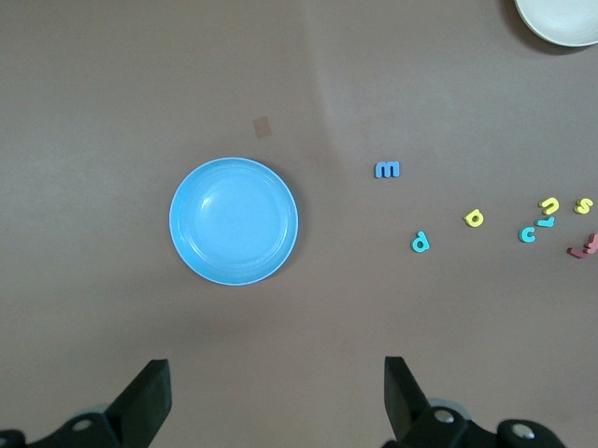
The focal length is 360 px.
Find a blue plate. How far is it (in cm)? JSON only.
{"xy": [234, 209], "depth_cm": 57.2}
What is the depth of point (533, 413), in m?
0.623
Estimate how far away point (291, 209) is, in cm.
56.1
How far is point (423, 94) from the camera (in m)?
0.557
